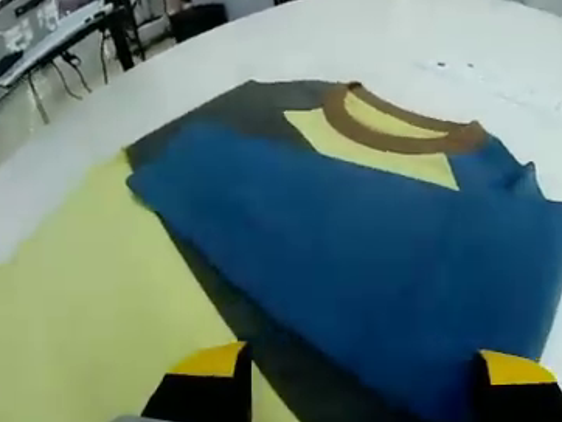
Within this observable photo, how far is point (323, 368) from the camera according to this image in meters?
0.132

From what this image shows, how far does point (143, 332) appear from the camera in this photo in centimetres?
16.5

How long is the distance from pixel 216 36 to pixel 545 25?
653mm

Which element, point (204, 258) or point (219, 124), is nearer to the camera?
point (204, 258)

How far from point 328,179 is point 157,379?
0.516 ft

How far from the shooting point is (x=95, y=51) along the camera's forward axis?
343.8 cm

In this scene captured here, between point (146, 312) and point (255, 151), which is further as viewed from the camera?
point (255, 151)

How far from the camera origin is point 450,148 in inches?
8.15

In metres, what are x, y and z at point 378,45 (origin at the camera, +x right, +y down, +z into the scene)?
(0.117, -0.215, 0.374)

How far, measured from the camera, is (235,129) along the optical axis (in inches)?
10.77

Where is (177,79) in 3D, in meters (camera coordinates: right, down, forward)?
(-0.150, -0.176, 0.415)

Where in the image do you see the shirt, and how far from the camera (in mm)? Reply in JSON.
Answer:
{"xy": [359, 241], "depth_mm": 171}

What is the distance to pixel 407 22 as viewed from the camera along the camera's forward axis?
438mm

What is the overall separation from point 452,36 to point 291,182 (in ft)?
1.202

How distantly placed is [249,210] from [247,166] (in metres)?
0.044

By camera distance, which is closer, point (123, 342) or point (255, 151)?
point (123, 342)

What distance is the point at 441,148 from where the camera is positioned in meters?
0.209

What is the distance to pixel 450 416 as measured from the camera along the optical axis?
9.9cm
